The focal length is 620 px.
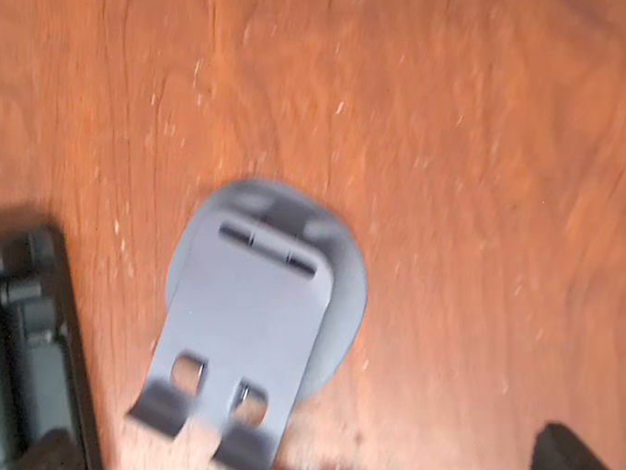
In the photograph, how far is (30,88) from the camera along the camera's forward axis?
278 mm

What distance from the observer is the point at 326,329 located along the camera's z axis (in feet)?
0.87

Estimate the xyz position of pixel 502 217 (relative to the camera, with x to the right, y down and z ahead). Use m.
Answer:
(0.074, -0.008, 0.247)

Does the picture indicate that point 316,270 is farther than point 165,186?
No

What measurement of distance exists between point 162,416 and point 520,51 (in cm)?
19.5

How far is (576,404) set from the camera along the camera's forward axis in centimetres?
25.2

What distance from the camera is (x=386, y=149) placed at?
25.2 cm

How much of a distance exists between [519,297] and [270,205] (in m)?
0.10

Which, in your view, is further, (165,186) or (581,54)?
(165,186)

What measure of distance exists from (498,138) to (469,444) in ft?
0.37

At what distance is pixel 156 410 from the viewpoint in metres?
0.26

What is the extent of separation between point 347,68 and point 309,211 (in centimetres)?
5.7

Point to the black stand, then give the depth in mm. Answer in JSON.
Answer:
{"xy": [0, 364], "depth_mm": 272}

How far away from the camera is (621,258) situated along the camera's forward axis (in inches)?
9.52

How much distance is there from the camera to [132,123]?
27.1 centimetres

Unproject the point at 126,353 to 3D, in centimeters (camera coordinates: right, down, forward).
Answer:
(-8.3, 4.6, 28.7)

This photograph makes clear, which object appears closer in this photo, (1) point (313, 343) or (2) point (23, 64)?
(1) point (313, 343)

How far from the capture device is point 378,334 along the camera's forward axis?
0.864 ft
